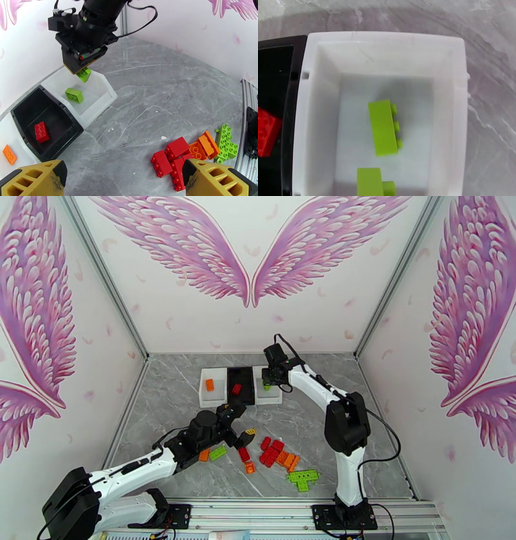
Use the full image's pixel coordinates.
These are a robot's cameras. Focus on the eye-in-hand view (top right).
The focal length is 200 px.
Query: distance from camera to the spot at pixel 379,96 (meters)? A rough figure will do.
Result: About 0.21 meters
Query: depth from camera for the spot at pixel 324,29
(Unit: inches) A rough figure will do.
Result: About 9 inches
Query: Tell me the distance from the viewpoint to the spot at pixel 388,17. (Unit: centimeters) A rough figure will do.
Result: About 23 centimeters
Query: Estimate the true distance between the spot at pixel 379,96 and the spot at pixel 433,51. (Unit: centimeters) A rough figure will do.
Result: About 9 centimeters
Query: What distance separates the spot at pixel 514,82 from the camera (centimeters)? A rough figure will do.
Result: About 21 centimeters
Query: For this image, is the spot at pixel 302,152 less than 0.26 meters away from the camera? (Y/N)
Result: Y
